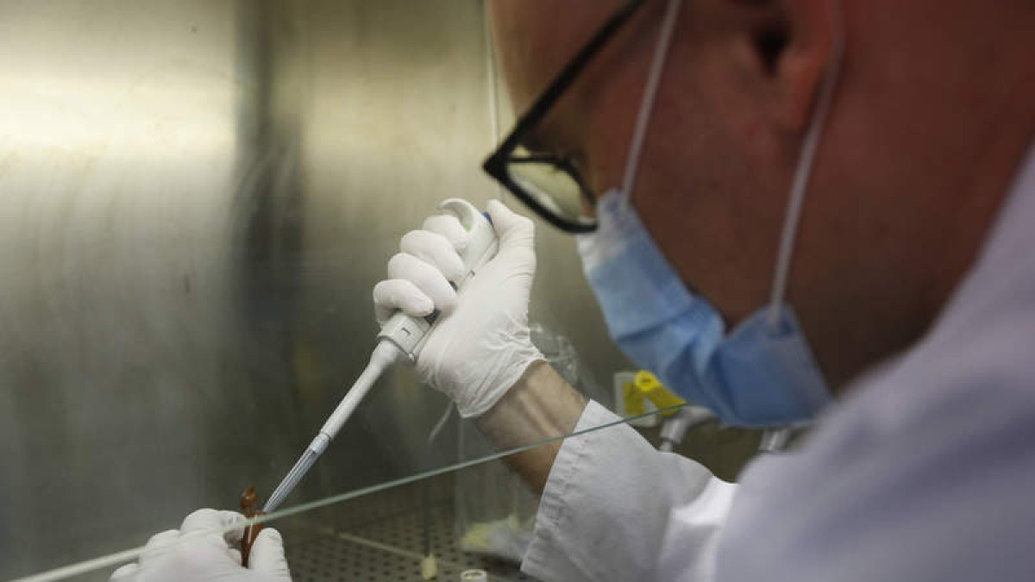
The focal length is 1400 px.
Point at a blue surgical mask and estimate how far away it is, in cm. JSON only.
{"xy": [697, 331], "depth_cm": 69.9}
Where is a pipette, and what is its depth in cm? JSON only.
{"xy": [393, 344], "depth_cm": 86.3}
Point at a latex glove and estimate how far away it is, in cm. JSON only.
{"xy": [469, 314], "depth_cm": 88.7}
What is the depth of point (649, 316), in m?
0.71
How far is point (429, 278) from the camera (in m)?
0.86
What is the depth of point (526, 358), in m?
0.92
